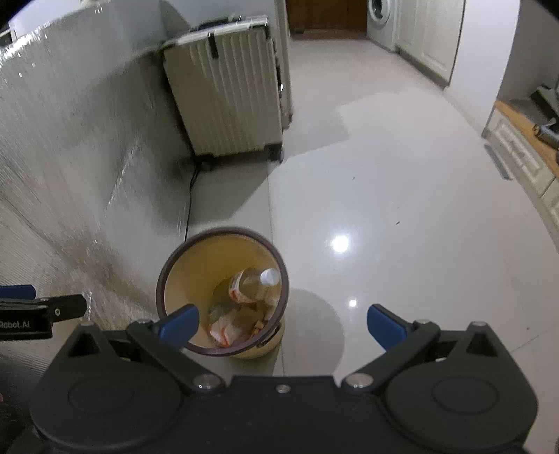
Question: the white cap at [269, 277] vs the ribbed cream suitcase at [227, 95], which is further away
Answer: The ribbed cream suitcase

Question: How far does the point at [174, 288] lie from the point of view of this shot?
Answer: 486 millimeters

Question: Depth of the point at [308, 130] minus depth of the point at [133, 255]?
Answer: 590 millimeters

Question: The point at [154, 184] — depth?
Answer: 615 millimeters

Question: quick check: the point at [120, 161] or the point at [330, 306] closer to cam?
Answer: The point at [120, 161]

